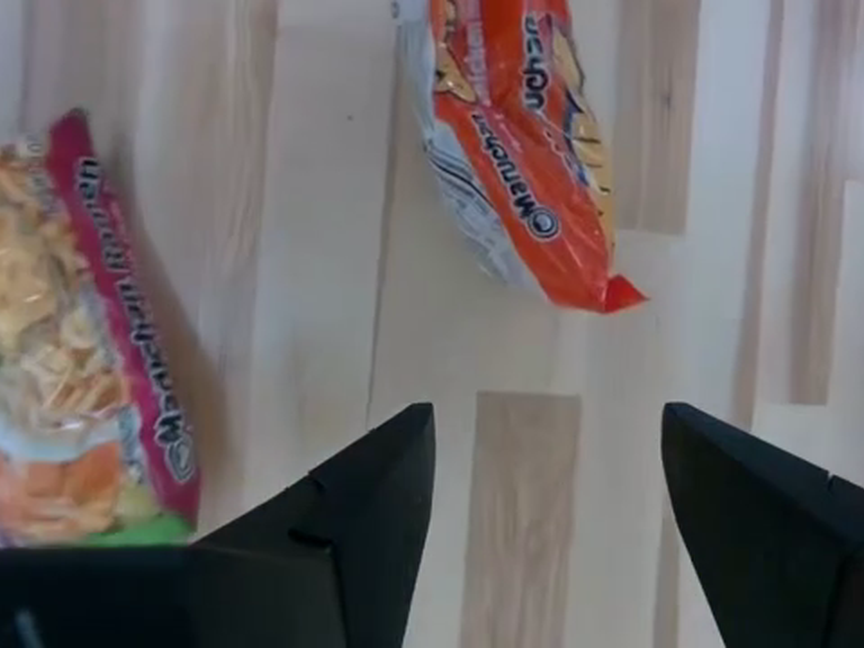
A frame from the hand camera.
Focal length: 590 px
Give the horizontal offset in the image from the fingertips to the packet at <54, 465>. Report lengths in metres. Answer: Left: 0.14 m.
how far till the fingertips are even with the packet at <54, 465>
Report lengths in metres. Answer: 0.05 m.
Is moving up or moving down in the wrist cam view what aims the gripper at the packet at <54, 465>? Answer: Down.
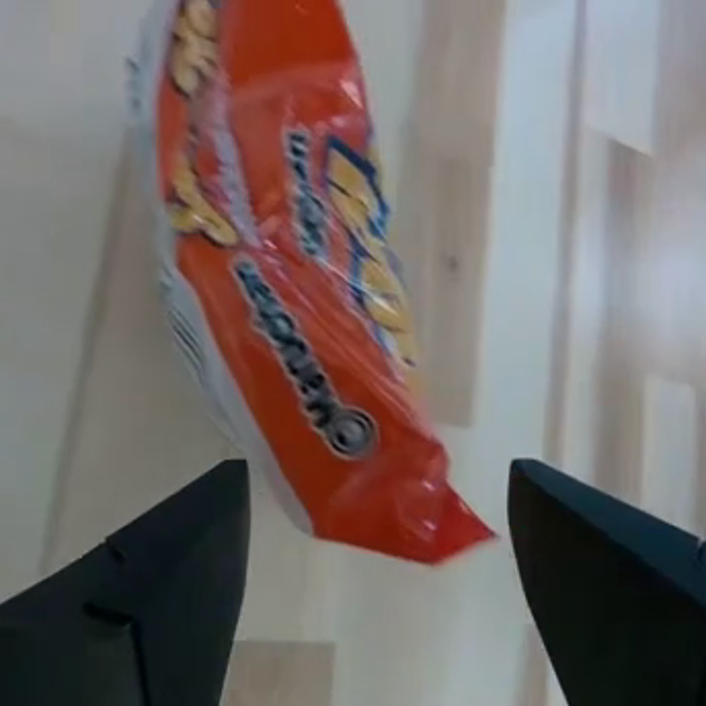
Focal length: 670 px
Is moving up or moving down in the wrist cam view what aims the gripper at the red-orange packet? Answer: Up.
